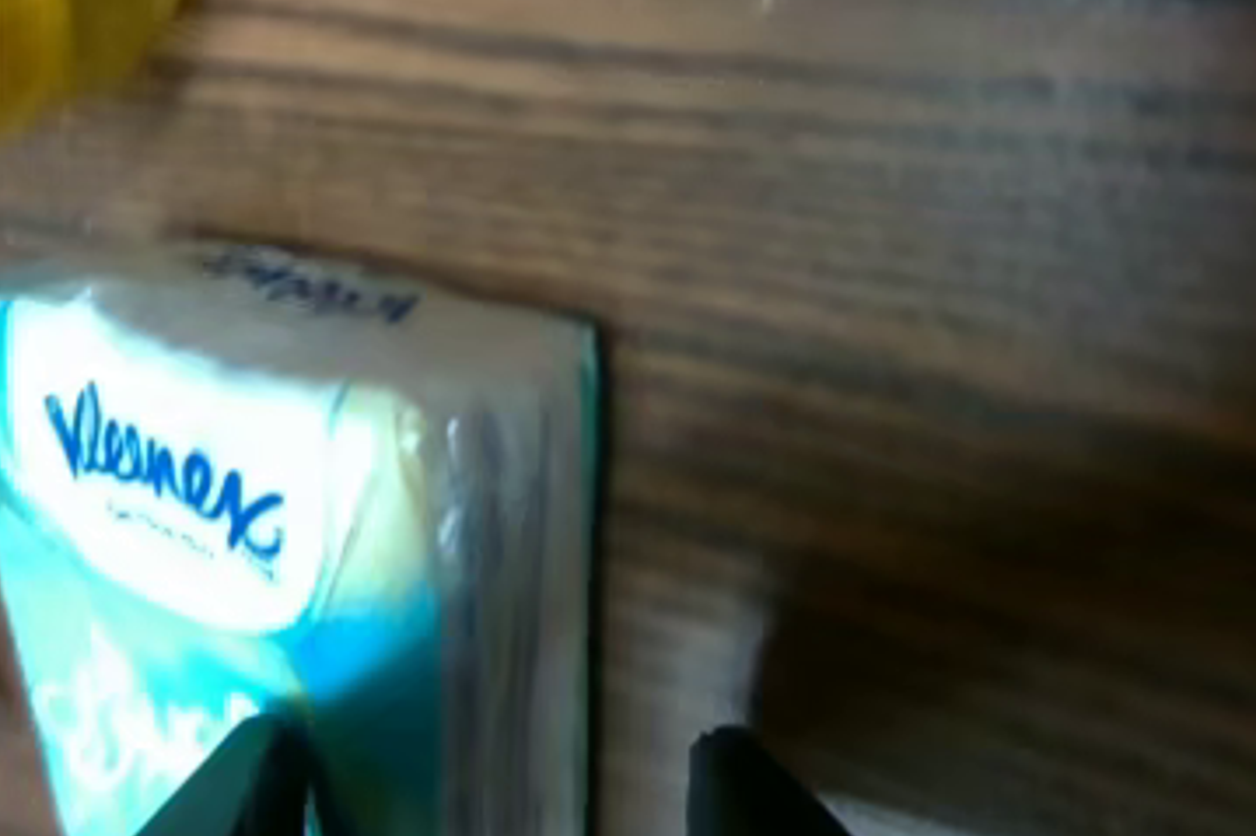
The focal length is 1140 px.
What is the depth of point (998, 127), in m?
0.073
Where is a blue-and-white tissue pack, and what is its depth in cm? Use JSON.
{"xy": [278, 435], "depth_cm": 8.2}
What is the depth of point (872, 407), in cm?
8.4
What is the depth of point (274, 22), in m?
0.101
